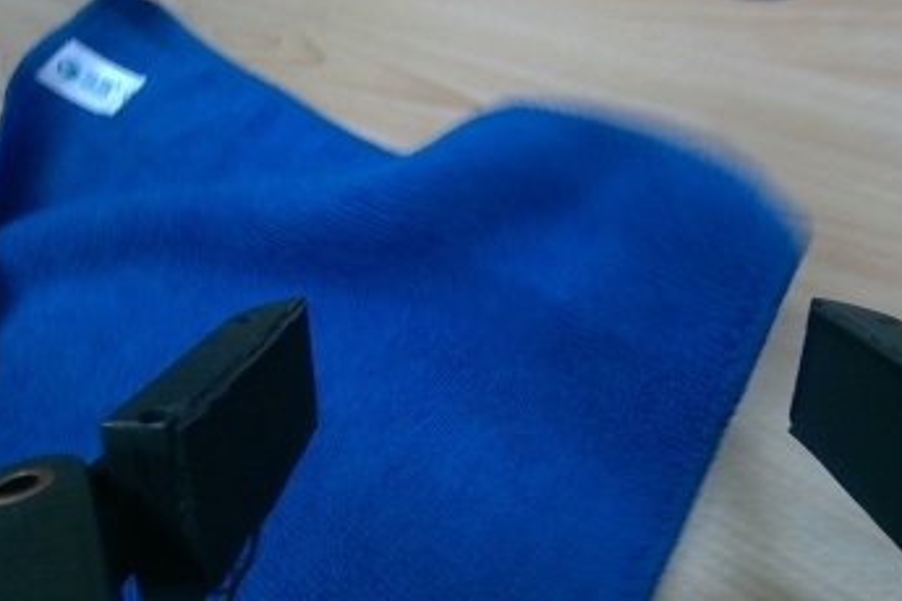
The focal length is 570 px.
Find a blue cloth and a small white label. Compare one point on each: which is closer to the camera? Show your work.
Blue cloth: at (539, 267), depth: about 15.5 cm
Small white label: at (82, 77), depth: about 22.5 cm
Depths: 15.5 < 22.5
Closer to the camera: blue cloth
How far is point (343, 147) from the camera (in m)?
0.193
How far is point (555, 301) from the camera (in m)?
0.151
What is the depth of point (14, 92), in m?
0.216
